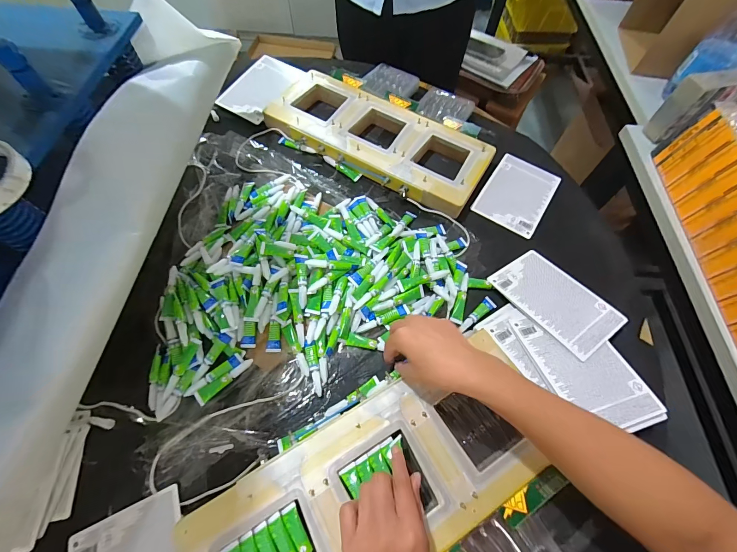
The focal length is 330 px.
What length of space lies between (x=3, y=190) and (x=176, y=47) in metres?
0.310

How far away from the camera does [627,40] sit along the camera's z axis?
2.752 ft

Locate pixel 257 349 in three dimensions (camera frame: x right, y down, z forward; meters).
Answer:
(-0.155, 0.102, 0.462)

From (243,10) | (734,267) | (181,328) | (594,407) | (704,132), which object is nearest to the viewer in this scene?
(594,407)

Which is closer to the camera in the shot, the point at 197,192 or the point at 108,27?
the point at 108,27

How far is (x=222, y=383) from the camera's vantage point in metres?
0.435

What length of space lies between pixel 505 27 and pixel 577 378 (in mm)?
2352

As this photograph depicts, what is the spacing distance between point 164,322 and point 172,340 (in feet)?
0.101

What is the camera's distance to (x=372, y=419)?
15.62 inches

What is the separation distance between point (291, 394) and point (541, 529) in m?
0.334

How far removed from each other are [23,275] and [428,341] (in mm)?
404

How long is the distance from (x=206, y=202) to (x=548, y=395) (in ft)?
1.896

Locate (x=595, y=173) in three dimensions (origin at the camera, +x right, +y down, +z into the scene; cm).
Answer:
(60.7, -27.5, 88.4)

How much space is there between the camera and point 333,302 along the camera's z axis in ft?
1.543

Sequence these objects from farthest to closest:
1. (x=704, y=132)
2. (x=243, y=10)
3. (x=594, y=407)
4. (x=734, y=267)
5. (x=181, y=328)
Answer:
(x=243, y=10) → (x=704, y=132) → (x=734, y=267) → (x=181, y=328) → (x=594, y=407)

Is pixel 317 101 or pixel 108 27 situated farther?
pixel 317 101

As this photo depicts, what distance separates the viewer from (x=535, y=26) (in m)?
1.886

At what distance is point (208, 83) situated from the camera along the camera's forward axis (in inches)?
19.35

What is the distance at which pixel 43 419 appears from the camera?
0.954ft

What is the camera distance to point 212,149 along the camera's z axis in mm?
633

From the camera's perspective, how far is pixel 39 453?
0.950 ft

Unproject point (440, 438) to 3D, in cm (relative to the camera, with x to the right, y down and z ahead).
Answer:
(8.6, 19.4, 39.4)

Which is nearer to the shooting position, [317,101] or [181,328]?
[181,328]
